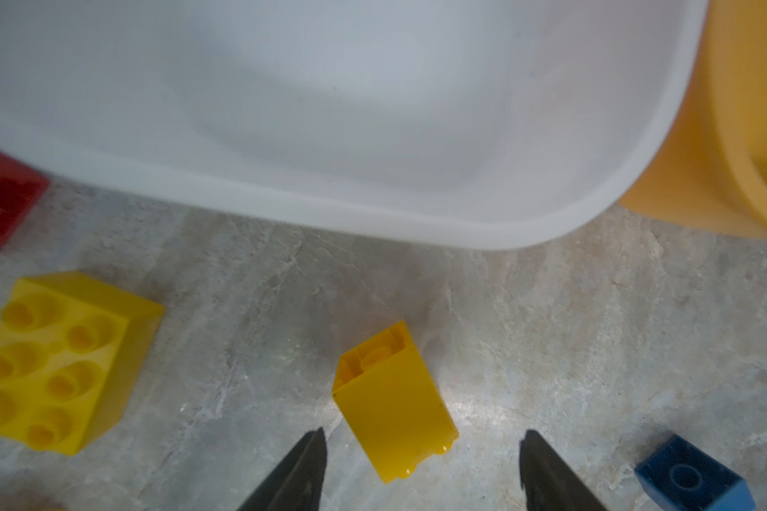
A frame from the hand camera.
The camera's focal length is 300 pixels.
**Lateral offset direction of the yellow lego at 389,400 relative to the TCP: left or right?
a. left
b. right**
a.

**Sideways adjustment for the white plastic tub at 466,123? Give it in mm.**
right by 20 mm

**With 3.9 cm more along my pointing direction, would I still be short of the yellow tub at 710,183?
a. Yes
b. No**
b.

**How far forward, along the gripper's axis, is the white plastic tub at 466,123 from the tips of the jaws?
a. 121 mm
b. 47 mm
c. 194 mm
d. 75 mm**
d.

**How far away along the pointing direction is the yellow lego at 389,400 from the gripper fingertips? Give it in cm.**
1.4 cm

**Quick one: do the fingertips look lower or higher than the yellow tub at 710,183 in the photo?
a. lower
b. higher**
a.

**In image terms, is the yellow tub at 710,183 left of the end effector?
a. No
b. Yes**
a.

